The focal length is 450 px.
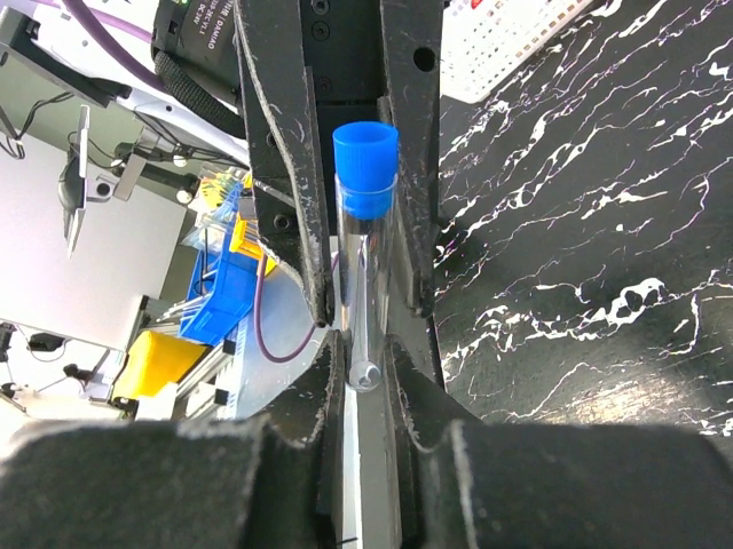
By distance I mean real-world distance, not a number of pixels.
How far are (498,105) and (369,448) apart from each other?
1.357 feet

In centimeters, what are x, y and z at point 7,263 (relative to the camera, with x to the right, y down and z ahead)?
(-162.9, -7.1, 198.7)

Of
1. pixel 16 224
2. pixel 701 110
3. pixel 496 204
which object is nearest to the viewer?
pixel 701 110

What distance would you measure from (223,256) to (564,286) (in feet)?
2.336

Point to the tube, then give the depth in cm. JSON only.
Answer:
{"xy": [364, 275], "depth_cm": 11.7}

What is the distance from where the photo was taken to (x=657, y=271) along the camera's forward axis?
0.309m

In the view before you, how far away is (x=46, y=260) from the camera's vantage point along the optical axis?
2100 millimetres

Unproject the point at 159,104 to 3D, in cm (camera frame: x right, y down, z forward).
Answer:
(-20.6, -17.1, 43.3)

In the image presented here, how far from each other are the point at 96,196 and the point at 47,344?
1943 mm

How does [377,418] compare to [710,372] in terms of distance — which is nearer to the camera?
[710,372]

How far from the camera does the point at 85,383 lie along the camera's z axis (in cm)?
267.4

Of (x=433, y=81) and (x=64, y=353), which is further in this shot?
(x=64, y=353)

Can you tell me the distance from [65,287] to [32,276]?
138 mm

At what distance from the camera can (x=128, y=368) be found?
6.121 ft

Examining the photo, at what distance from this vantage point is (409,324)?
0.501 meters

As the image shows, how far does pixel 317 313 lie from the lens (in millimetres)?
116

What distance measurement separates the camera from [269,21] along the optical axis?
0.446 feet

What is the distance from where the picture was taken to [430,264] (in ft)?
0.384
